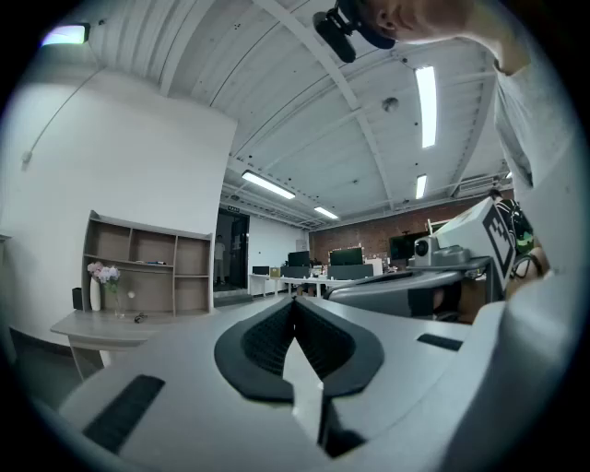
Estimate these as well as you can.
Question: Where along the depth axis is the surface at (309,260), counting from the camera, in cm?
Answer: around 288.4 centimeters

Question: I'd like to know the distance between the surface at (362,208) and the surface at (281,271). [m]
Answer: around 3.294 meters

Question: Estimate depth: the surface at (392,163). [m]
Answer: around 2.259 meters

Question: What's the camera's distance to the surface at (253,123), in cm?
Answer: around 156.7 centimeters

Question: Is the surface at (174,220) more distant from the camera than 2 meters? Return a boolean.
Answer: false

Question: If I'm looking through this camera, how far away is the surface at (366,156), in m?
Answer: around 2.209 meters

